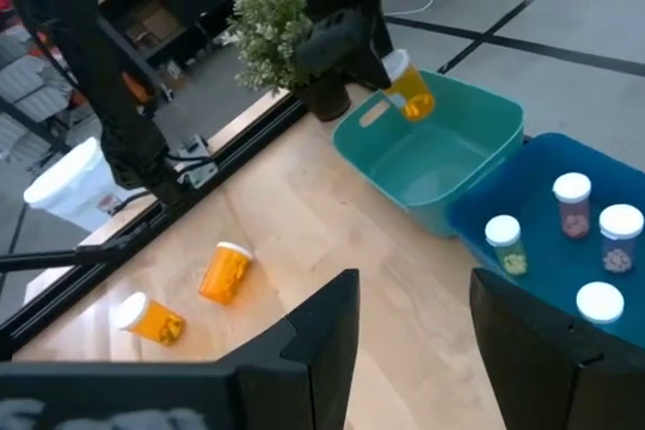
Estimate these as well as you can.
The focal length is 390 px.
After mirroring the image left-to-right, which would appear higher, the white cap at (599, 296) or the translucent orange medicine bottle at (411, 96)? the translucent orange medicine bottle
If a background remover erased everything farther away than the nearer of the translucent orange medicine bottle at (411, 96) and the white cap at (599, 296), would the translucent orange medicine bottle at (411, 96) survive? no
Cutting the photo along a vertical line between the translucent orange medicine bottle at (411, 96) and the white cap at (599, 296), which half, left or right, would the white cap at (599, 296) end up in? right
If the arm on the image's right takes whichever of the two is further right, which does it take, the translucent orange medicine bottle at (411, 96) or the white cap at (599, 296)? the white cap
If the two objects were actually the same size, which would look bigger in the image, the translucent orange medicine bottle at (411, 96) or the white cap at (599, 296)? the white cap
